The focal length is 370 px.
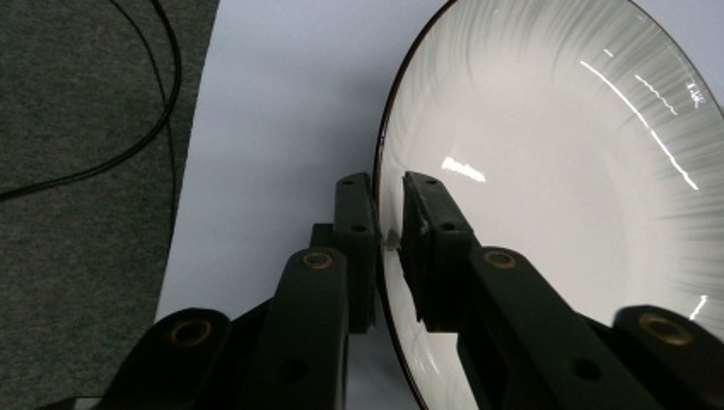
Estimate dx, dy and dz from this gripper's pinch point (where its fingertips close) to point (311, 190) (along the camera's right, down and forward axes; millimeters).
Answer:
(-26, -7, 7)

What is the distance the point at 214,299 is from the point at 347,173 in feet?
0.183

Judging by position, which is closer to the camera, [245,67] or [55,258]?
[245,67]

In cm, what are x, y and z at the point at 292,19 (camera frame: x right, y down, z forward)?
(-2.3, -6.3, 12.5)

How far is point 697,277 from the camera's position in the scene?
16.2cm

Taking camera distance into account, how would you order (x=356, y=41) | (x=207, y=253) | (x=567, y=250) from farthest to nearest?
(x=567, y=250) > (x=356, y=41) > (x=207, y=253)

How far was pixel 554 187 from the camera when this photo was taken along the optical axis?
0.166 metres

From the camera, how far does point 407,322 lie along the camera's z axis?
0.104 m

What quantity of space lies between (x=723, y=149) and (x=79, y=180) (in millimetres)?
796

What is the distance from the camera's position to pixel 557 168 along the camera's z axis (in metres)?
0.167

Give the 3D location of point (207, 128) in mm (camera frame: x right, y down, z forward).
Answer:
(-46, -23, 111)

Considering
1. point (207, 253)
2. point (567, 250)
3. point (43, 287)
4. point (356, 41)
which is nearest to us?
point (207, 253)

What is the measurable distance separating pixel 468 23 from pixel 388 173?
65 mm

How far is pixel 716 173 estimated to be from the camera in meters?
0.157

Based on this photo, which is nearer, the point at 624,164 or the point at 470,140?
the point at 470,140

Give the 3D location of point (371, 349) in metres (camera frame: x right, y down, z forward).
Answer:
(0.003, 0.042, 0.107)

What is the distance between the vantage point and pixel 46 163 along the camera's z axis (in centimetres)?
61.9

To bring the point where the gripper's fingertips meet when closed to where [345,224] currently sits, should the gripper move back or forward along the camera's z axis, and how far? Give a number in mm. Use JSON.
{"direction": "back", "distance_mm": 31}

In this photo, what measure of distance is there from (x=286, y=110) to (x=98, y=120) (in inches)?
27.89

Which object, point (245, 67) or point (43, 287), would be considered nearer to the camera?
point (245, 67)

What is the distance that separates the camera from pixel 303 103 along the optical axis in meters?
0.122

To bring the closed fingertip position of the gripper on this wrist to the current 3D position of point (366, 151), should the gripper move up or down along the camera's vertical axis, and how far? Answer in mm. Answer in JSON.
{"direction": "up", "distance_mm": 20}

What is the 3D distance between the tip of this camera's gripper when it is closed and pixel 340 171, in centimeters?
2.4

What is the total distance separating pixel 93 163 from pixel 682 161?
0.780m

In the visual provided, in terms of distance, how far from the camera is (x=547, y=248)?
6.49 inches

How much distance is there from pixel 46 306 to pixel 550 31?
30.21 inches

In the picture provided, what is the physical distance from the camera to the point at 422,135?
0.436ft
